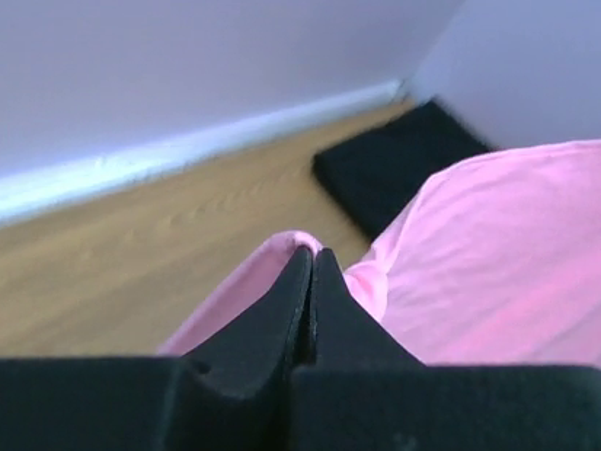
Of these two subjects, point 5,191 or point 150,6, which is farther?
point 5,191

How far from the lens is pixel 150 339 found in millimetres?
590

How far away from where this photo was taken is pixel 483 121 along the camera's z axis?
0.900 meters

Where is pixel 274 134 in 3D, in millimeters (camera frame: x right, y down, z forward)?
(-38, -134, 837)

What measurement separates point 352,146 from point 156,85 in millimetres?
307

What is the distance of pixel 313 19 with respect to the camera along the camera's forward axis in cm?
68.4

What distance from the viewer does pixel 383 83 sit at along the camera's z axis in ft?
3.153

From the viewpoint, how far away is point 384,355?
0.080 m

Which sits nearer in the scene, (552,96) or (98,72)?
(98,72)

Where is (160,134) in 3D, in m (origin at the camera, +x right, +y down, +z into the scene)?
(-0.171, -0.113, 0.707)

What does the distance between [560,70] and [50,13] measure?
65.6 centimetres

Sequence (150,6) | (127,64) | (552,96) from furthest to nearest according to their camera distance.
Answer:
(552,96) → (127,64) → (150,6)

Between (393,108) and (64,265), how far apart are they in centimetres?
61.2

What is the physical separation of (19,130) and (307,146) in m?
0.395

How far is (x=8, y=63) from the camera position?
485mm

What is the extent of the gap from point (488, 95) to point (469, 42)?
8.9 centimetres

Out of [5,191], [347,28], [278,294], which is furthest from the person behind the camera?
[347,28]

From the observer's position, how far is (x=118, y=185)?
0.684 meters

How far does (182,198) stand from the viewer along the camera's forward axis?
27.62 inches

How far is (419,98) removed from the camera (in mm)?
985

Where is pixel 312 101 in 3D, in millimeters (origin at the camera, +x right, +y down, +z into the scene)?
(18, -191, 862)

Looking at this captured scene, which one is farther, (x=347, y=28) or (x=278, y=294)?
(x=347, y=28)

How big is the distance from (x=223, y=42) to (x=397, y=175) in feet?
1.067
